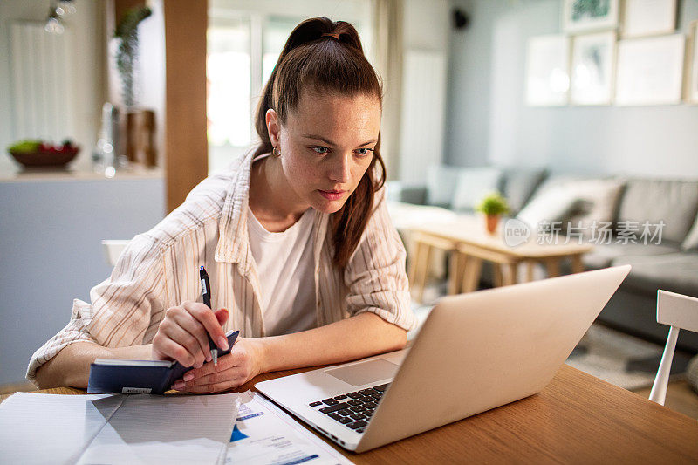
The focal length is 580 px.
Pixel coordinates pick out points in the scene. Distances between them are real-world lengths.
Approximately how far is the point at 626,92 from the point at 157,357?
178 inches

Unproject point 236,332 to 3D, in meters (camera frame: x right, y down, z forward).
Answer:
(-0.16, 0.14, 0.84)

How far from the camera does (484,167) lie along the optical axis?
601 cm

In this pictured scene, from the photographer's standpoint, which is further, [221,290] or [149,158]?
[149,158]

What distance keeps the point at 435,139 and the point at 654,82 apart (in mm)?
2616

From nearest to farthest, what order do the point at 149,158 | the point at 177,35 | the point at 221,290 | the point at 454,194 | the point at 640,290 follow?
the point at 221,290 < the point at 177,35 < the point at 149,158 < the point at 640,290 < the point at 454,194

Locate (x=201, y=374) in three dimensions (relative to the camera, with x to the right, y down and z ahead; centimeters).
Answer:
(-22, 21, 85)

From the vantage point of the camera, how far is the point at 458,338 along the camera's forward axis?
0.66 metres

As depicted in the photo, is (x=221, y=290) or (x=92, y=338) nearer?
(x=92, y=338)

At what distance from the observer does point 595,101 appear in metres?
4.70

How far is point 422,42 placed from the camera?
6.39 m

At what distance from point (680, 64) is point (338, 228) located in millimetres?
3834

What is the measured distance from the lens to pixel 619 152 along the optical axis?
453 cm

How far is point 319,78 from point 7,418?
683 mm

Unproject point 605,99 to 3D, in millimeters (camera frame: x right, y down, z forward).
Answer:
(2040, -1063, 4617)

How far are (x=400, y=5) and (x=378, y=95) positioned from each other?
5.43m

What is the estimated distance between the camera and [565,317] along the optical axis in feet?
2.53

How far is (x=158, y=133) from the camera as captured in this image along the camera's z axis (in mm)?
2443

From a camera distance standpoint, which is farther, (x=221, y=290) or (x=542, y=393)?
(x=221, y=290)

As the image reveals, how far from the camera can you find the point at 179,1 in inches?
83.0

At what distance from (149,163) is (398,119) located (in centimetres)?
392

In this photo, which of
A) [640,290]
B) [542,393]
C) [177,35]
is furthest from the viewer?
[640,290]

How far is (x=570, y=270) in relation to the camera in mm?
3771
